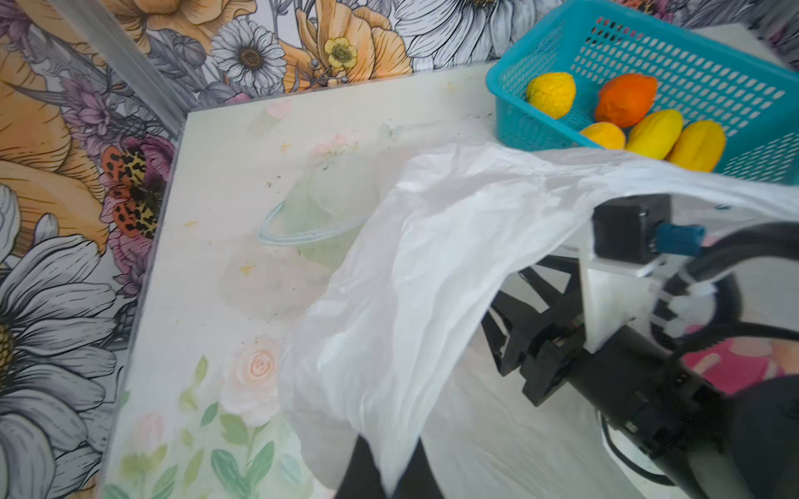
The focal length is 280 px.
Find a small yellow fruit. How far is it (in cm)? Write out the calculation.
Pixel: (550, 90)
Endpoints: (532, 80), (573, 102)
Apparent size = √((573 - 532)² + (102 - 80)²) = 47 px
Real size ≈ 7.0 cm
Depth = focal length × real size / apparent size = 280 × 7.0 / 47 = 41.7 cm
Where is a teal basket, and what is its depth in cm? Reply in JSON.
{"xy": [597, 40], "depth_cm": 46.3}
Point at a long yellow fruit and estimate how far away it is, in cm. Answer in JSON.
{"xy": [697, 151], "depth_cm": 38.6}
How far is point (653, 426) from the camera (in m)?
0.160
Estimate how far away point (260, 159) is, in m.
0.505
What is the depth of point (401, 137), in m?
0.500
